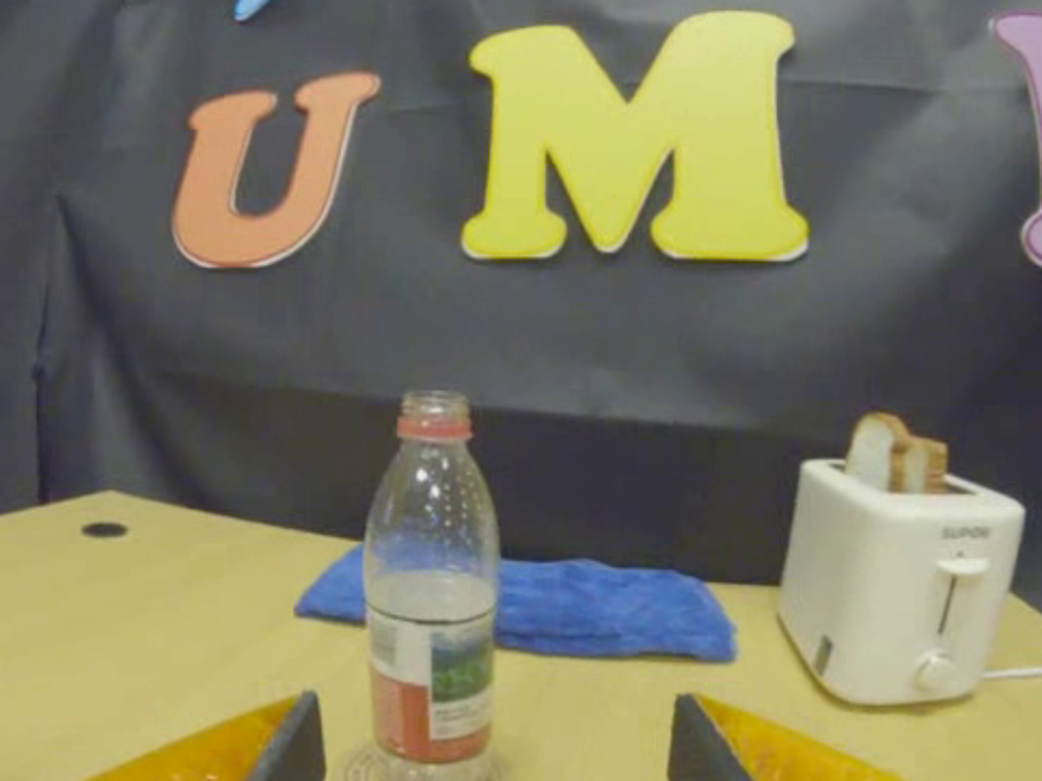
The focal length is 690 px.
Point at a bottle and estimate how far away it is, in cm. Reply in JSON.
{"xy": [428, 521], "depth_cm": 27.8}
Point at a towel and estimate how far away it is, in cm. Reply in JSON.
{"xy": [581, 607], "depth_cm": 55.1}
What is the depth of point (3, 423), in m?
0.938
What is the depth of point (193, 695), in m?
0.374
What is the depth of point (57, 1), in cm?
91.9
